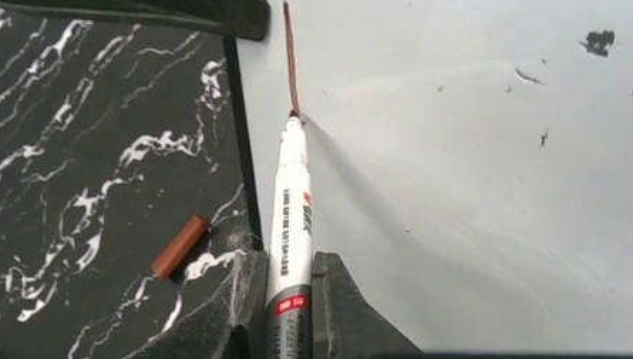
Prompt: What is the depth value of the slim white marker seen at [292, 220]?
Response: 14.7cm

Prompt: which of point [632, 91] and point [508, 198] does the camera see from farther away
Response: Point [508, 198]

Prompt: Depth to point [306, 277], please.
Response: 13.1cm

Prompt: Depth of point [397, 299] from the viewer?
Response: 22.6cm

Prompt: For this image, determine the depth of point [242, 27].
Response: 18.4cm

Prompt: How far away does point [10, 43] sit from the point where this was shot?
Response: 53.4cm

